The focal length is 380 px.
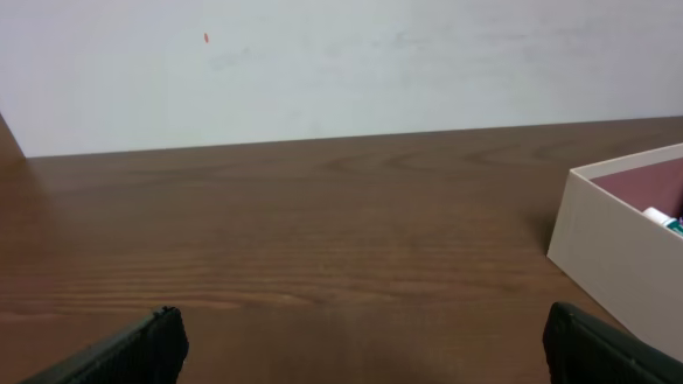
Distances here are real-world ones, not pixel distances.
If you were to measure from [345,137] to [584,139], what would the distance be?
360 mm

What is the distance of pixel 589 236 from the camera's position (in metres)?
0.291

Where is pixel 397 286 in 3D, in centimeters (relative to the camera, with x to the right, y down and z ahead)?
(4.9, 8.3, 33.3)

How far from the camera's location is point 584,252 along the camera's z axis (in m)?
0.299

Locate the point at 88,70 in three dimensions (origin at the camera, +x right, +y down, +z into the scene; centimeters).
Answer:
(-38.4, -18.4, 58.3)

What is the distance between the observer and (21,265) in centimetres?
40.6

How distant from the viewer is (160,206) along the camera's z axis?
483 mm

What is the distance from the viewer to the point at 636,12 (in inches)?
19.73

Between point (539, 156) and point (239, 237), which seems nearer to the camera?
point (239, 237)

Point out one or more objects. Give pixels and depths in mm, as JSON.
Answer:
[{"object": "container", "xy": [617, 242], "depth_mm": 266}]

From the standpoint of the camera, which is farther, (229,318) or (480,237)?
(480,237)

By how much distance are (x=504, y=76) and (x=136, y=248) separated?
21.22 inches

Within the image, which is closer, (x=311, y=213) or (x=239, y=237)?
(x=239, y=237)

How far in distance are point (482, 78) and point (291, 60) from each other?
287 millimetres

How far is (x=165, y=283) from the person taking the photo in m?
0.363

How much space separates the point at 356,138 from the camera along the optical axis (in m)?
0.609

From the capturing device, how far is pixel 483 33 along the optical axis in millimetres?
525

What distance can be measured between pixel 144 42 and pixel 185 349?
22.88 inches
